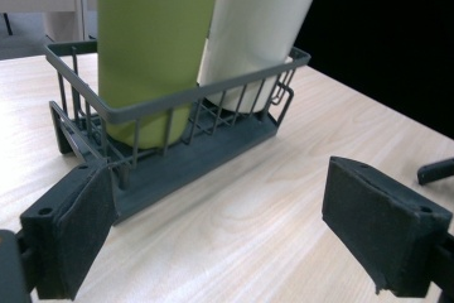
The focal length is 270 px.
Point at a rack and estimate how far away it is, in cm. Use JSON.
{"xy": [151, 171], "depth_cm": 23.3}
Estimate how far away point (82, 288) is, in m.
0.172
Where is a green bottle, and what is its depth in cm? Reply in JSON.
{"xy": [151, 30], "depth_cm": 14.6}
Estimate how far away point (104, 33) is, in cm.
15.7
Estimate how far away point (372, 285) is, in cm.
21.5
